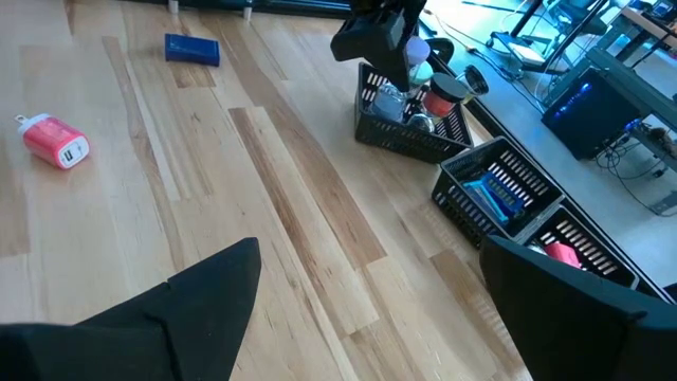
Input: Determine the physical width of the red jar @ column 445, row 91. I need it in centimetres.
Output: Roughly 4.9 centimeters.
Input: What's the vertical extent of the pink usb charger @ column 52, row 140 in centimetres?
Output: Roughly 3.1 centimeters.
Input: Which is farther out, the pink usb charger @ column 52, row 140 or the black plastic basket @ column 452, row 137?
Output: The black plastic basket.
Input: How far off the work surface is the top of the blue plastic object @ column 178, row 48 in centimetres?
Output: Roughly 1.8 centimeters.
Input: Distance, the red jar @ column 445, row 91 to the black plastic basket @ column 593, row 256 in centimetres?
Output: Roughly 26.3 centimeters.
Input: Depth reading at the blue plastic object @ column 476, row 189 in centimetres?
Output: Roughly 43.6 centimeters.
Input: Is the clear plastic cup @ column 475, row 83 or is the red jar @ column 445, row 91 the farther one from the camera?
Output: The clear plastic cup.
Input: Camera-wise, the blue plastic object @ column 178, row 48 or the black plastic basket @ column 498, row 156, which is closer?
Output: The blue plastic object.
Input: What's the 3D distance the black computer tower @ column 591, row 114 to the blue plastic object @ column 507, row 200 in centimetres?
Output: Roughly 261.8 centimeters.
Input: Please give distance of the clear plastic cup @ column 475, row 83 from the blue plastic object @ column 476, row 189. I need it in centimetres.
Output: Roughly 14.8 centimeters.
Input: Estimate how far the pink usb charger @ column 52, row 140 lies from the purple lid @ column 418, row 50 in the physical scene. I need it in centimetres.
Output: Roughly 33.6 centimeters.
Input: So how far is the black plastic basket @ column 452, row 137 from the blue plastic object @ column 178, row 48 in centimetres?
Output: Roughly 35.7 centimeters.
